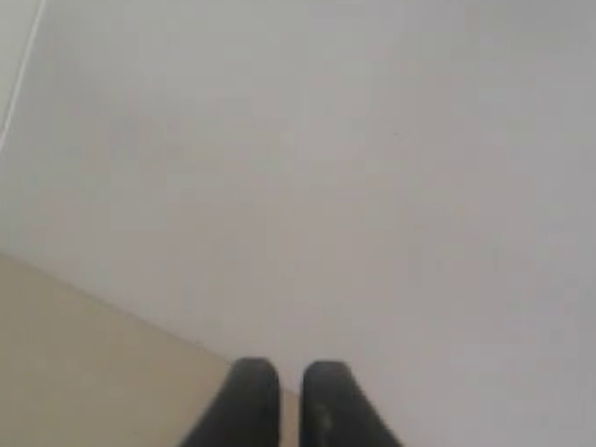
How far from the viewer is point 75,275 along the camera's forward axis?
691 millimetres

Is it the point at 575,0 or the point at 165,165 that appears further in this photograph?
the point at 165,165

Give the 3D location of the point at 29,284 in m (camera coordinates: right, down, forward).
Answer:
(-0.214, 0.049, 0.698)

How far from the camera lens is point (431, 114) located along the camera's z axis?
570mm

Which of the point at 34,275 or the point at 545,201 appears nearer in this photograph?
the point at 545,201

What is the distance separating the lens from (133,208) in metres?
0.656

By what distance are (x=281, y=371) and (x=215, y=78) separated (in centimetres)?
22.6

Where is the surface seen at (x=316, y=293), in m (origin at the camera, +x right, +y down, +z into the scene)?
(0.014, 0.051, 0.636)

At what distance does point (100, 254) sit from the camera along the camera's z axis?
2.224 feet

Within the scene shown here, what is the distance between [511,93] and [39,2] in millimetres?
332

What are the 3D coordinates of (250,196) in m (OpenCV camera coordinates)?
(-0.034, -0.020, 0.625)

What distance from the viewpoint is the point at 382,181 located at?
1.949ft

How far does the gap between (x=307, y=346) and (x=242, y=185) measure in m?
0.132

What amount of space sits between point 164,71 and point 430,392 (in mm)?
299

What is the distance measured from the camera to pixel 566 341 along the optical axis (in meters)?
0.592

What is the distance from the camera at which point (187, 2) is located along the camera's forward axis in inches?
23.37

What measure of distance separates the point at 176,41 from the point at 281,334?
0.227 meters

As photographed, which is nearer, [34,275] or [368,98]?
[368,98]

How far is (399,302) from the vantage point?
61.9 centimetres

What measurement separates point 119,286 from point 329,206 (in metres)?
0.187

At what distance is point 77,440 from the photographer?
53.3cm
